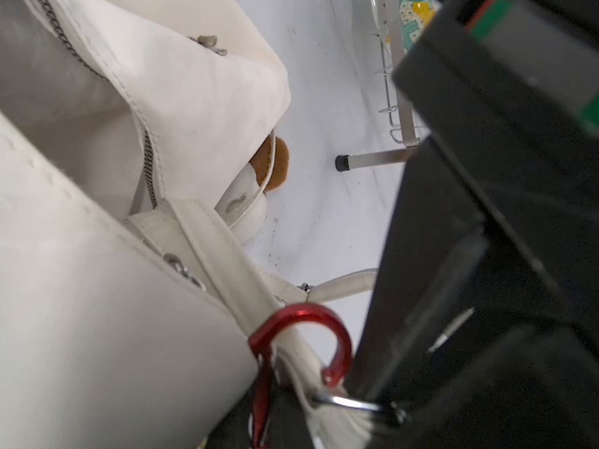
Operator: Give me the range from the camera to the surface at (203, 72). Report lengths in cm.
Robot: 16.8 centimetres, roughly.
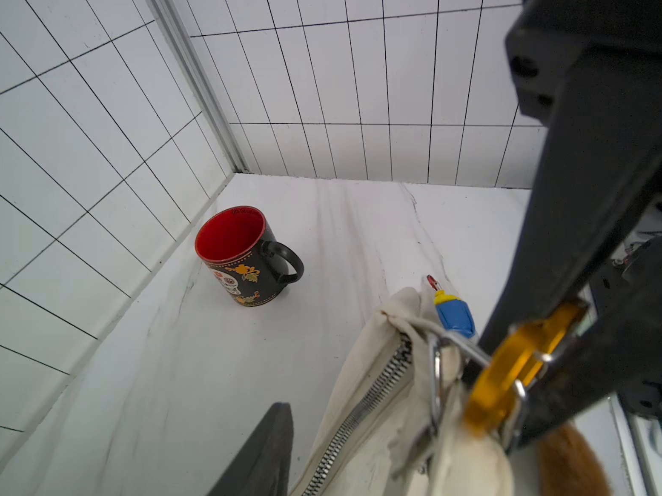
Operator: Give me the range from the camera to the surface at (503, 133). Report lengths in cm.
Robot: 49.6 centimetres, roughly.
